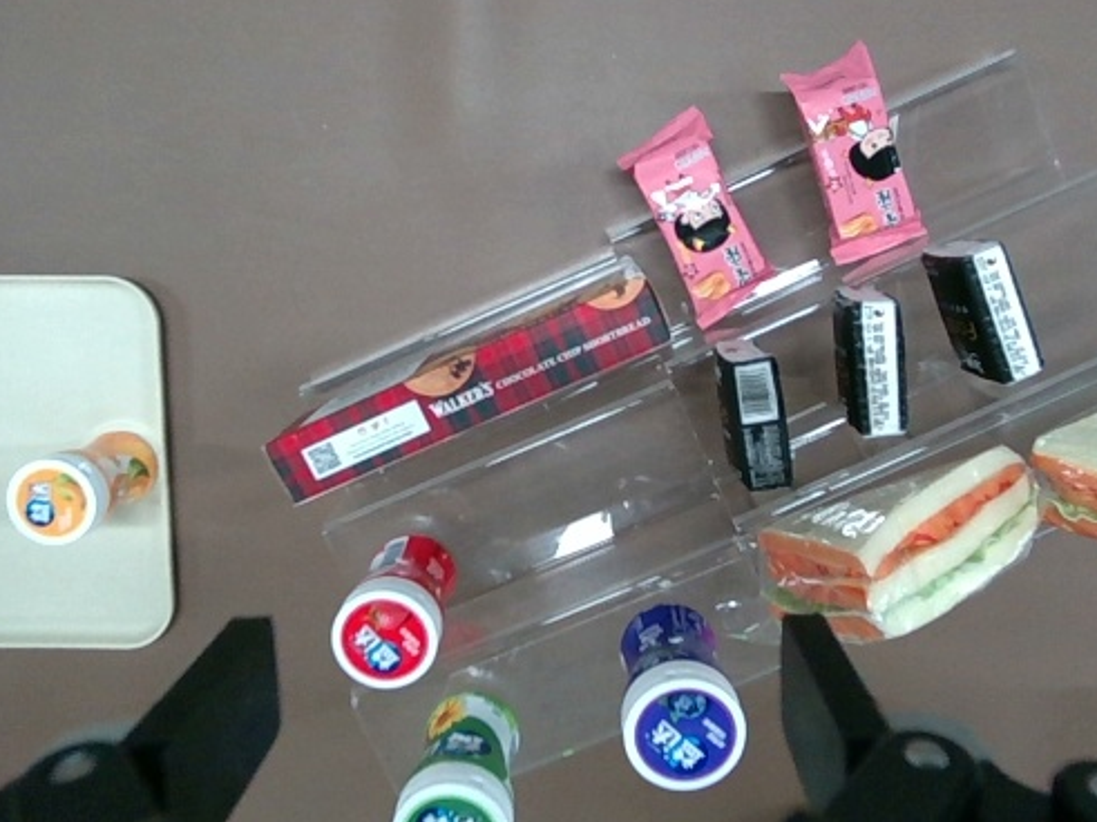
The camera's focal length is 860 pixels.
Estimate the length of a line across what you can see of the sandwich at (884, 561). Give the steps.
Real size: about 13.9 cm
Edges: (771, 600), (1036, 511)
Apparent size = sqrt((1036 - 771)^2 + (600 - 511)^2) = 280 px
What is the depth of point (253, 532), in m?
0.609
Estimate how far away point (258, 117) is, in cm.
57.6
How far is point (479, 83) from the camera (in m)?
0.573
